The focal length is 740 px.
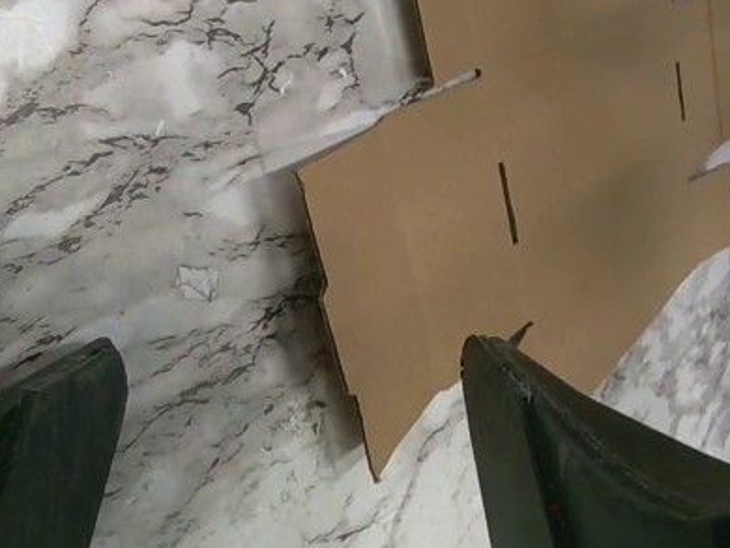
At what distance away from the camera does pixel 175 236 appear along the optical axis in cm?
16.1

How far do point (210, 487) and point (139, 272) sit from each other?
0.178ft

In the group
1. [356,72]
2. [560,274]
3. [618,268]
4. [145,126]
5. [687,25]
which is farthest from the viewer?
[687,25]

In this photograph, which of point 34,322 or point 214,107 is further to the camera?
point 214,107

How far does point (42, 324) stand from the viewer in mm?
139

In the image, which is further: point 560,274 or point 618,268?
point 618,268

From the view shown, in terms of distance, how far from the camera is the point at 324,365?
0.648ft

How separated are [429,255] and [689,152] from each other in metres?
0.229

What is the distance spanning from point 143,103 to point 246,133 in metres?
0.028

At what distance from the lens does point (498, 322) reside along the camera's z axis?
258mm

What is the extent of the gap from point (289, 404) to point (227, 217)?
0.169 feet

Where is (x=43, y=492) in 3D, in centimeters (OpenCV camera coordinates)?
(-4.7, 3.2, 10.4)

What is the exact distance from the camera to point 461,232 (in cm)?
24.0

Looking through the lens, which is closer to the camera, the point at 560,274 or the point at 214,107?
the point at 214,107

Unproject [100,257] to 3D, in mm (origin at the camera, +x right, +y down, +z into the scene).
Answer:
(-54, -3, 148)

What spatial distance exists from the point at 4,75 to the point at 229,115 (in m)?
0.052

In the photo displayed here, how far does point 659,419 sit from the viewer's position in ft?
1.255

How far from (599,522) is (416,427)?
0.151 meters

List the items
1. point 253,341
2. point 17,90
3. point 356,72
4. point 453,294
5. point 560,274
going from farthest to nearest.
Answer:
point 560,274 → point 453,294 → point 356,72 → point 253,341 → point 17,90

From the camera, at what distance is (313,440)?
0.196 metres

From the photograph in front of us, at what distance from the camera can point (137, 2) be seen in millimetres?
151

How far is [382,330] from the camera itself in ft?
0.669

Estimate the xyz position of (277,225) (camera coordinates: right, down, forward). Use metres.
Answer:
(-0.022, -0.012, 0.183)
